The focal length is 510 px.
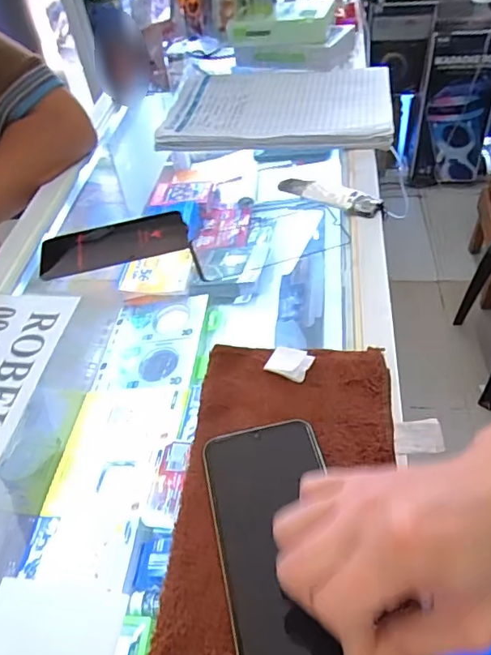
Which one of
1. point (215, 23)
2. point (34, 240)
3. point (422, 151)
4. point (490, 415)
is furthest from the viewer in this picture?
point (422, 151)

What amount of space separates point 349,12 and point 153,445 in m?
0.790

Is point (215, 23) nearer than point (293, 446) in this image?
No

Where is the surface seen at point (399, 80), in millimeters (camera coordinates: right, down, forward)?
(740, -1184, 2454)

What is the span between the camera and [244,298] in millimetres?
819

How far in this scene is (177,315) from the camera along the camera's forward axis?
2.662 feet

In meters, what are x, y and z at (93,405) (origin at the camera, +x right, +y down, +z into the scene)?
(-0.216, 0.111, 0.718)

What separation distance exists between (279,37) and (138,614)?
0.787 meters

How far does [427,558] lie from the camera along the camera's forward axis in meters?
0.209

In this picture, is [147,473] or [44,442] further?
[44,442]

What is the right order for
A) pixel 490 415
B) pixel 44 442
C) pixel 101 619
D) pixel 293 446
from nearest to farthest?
pixel 293 446 → pixel 101 619 → pixel 44 442 → pixel 490 415

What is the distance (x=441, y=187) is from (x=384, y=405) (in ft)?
8.194

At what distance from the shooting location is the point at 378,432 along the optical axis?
347 millimetres

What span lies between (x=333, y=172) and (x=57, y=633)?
2.955ft

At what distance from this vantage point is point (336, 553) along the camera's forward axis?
22.3 cm

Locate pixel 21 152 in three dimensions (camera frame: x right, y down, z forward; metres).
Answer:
(-0.277, -0.216, 0.627)

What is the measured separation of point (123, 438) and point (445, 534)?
51.3cm

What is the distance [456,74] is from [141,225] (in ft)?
7.347

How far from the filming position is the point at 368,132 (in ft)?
2.006

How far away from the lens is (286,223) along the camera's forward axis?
3.007 ft

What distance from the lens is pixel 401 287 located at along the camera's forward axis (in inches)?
80.00

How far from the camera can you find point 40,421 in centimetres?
71.5

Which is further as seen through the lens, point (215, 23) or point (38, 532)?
point (215, 23)
